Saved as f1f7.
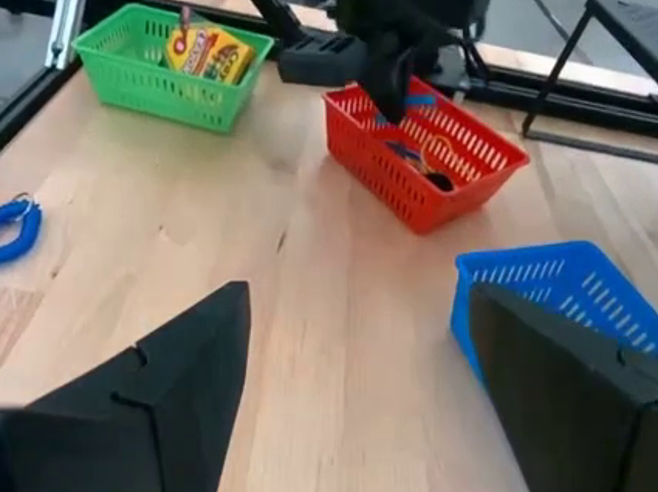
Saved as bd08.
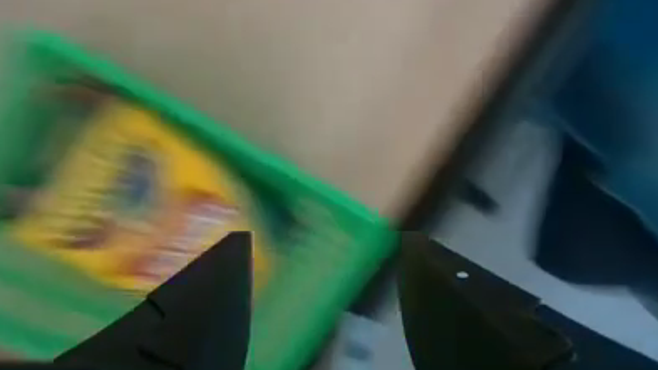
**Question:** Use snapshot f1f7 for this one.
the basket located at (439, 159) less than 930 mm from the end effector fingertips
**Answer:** Yes

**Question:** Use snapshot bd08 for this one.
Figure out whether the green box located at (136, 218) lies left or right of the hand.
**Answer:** Left

